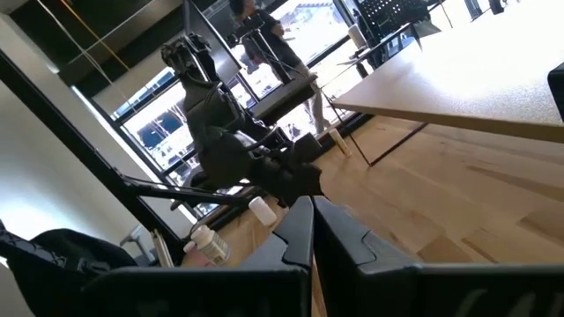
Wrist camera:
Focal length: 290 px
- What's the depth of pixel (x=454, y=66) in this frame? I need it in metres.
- 0.301 m.
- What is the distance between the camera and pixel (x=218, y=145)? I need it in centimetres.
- 34.9 cm.
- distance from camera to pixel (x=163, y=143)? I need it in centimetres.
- 321.8 cm.
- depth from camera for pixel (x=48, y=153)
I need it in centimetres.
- 251.5 cm.
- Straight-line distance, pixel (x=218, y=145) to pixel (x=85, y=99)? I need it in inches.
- 127.0 in.
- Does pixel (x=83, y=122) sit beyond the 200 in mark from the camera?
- No.
